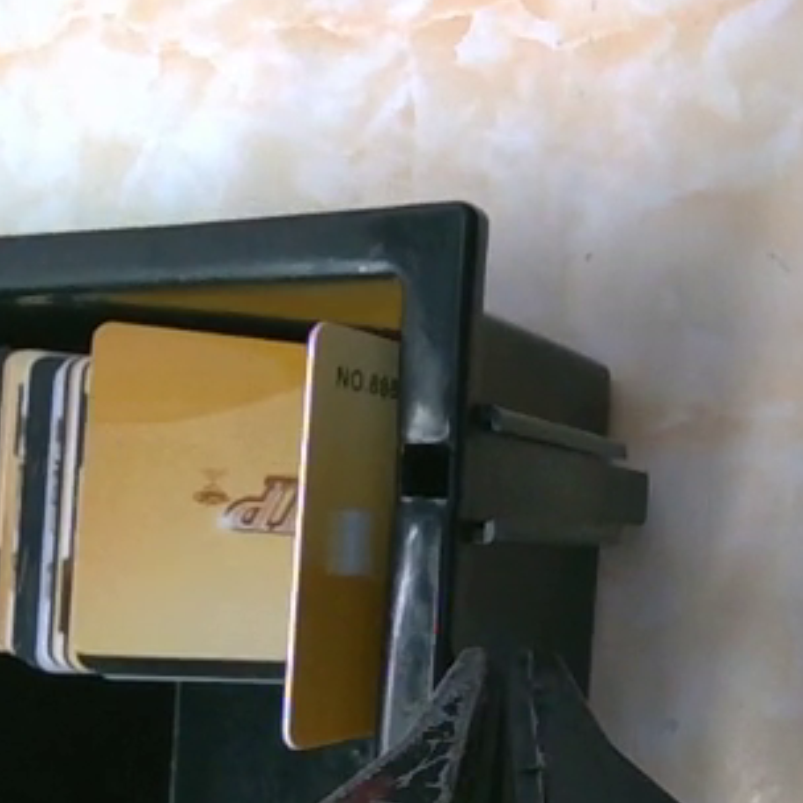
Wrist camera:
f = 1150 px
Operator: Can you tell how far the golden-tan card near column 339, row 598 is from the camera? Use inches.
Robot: ~5.6 in
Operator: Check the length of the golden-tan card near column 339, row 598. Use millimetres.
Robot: ~52 mm
